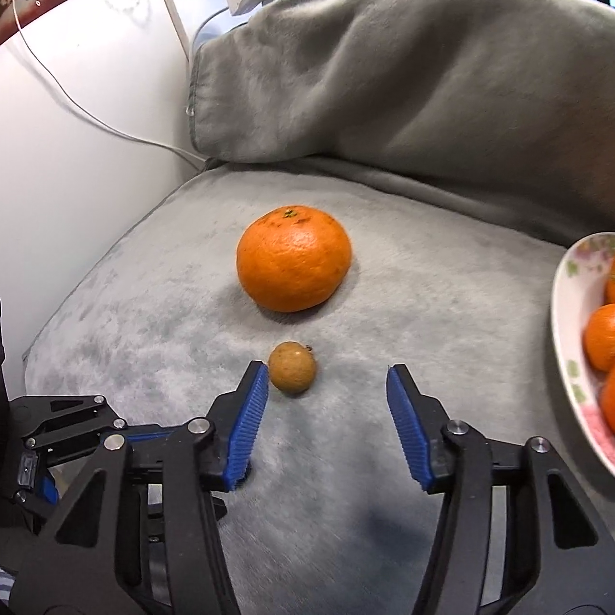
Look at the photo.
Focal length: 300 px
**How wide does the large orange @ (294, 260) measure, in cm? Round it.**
Roughly 7cm.

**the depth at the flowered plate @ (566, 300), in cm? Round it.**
Maybe 12cm.

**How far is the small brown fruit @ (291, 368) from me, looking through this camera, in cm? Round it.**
Looks like 15cm.

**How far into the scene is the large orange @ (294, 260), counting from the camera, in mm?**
Maybe 160mm.

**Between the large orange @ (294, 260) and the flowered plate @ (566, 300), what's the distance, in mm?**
It comes to 157mm.

